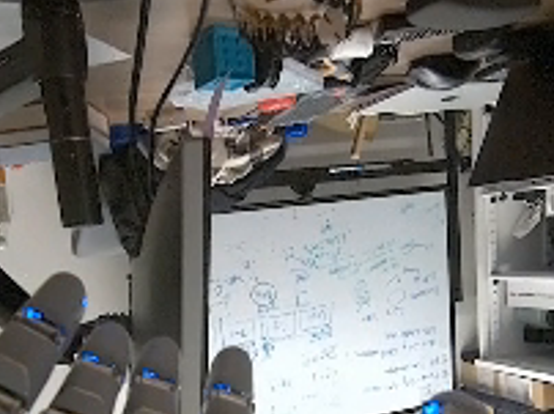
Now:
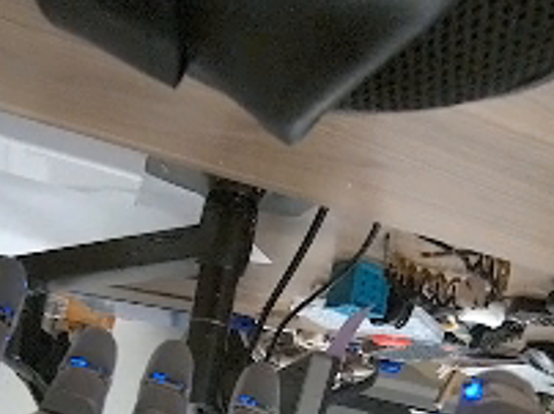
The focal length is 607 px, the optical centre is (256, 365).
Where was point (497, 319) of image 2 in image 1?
[367, 47]
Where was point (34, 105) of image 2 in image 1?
out of view
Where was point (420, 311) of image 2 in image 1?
[291, 62]
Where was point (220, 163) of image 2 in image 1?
out of view
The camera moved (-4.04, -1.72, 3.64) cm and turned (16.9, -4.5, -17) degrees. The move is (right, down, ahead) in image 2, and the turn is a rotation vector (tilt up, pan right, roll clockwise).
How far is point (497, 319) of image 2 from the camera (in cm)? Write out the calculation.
Match in image 1: (367, 47)
Lens distortion: small, but non-square pixels can throw off triangulation
Estimated depth ≈ 78.2 cm
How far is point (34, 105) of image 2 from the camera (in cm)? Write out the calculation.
Match in image 1: out of view, so can't triangulate
Estimated depth ≈ 40.8 cm
